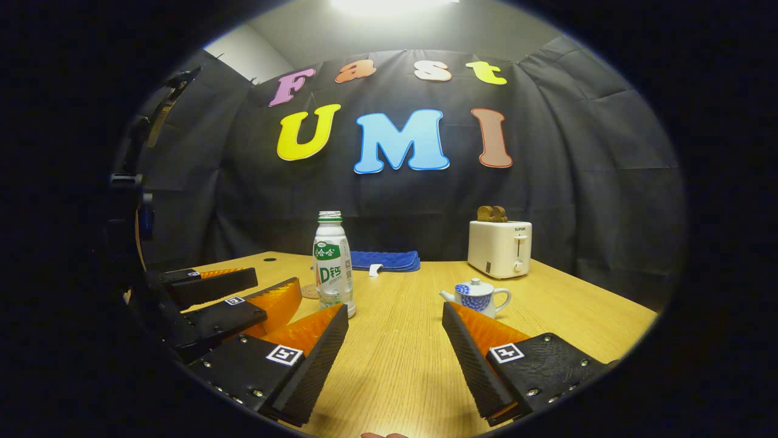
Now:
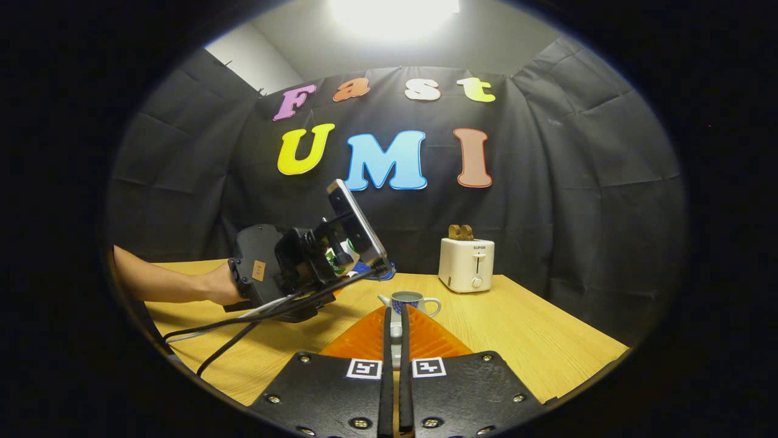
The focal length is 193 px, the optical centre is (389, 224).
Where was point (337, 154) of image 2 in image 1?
[345, 135]
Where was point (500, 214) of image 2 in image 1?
[523, 195]
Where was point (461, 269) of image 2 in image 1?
[503, 253]
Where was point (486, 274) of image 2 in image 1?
[526, 257]
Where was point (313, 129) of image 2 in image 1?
[316, 111]
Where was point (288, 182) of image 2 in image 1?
[290, 169]
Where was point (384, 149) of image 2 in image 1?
[399, 129]
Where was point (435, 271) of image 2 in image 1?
[463, 257]
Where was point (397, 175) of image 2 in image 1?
[416, 155]
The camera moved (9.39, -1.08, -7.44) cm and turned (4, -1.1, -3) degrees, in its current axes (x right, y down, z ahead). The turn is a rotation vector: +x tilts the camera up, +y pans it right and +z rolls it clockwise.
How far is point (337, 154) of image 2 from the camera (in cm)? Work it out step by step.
Same point in image 1: (345, 135)
Lens distortion: too large to triangulate
Depth by eye ≈ 80.4 cm
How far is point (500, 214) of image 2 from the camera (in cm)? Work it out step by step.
Same point in image 1: (523, 195)
Lens distortion: too large to triangulate
Depth by eye ≈ 69.7 cm
